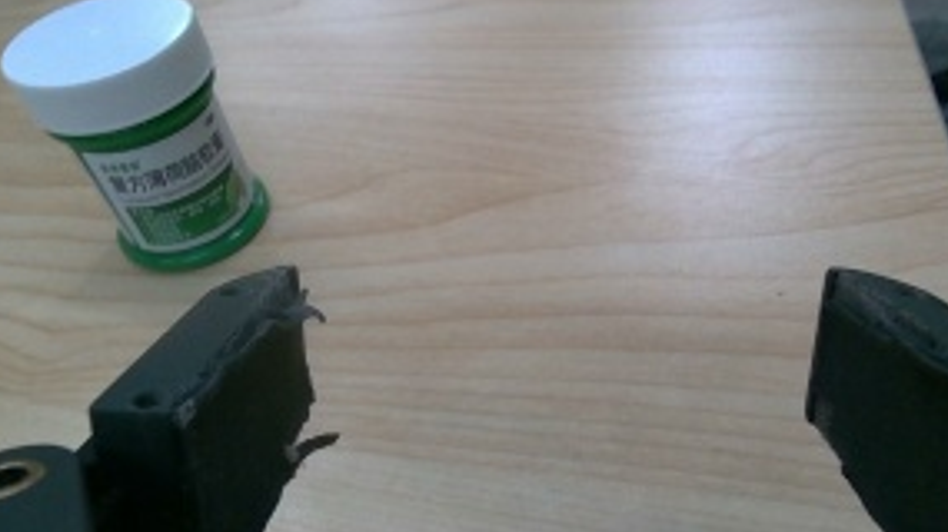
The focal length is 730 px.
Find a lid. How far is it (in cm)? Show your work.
Position in the image: (108, 61)
Edges: (21, 92), (201, 32)
Apparent size = √((201 - 21)² + (92 - 32)²) = 190 px
True size ≈ 3.7 cm
Distance from the camera = focal length · true size / apparent size = 730 · 3.7 / 190 = 14.2 cm
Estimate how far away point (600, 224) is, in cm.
17.5
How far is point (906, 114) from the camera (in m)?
0.20
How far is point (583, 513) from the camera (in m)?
0.13
